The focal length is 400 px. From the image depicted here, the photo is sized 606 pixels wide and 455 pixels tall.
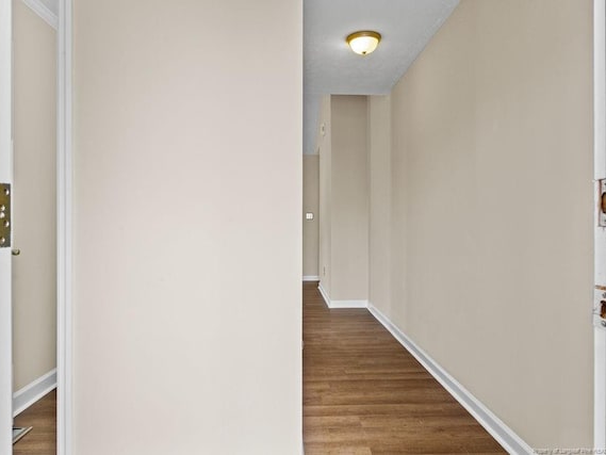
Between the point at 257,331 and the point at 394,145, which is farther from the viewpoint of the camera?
the point at 394,145

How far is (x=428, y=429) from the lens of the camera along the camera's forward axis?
6.82ft

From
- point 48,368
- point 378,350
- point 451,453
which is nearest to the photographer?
point 451,453

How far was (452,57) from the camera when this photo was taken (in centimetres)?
258

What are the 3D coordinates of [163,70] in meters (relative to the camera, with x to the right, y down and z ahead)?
(-0.50, -0.56, 1.45)

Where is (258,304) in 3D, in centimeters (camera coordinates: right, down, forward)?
(-17, 28, 148)

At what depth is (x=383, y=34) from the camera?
2.88 meters

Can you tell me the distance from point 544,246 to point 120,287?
1686 mm

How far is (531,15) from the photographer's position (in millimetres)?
1748

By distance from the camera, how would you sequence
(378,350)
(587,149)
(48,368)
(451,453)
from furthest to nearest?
1. (378,350)
2. (48,368)
3. (451,453)
4. (587,149)

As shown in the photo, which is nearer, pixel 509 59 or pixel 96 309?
pixel 96 309

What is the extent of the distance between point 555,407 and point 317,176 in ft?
22.9

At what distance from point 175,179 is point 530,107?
155 centimetres

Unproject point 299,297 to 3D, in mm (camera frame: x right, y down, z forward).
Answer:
(-12, 266, 1515)

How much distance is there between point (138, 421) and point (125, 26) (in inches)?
55.9

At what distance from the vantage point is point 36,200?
247cm

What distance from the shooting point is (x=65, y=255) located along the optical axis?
4.63 ft

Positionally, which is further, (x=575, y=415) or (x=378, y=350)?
(x=378, y=350)

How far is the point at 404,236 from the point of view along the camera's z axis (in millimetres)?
3714

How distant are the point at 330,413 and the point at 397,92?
9.65 ft

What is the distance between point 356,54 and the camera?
3.25m

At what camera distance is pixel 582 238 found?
1.45m

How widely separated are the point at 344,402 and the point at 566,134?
5.97 ft
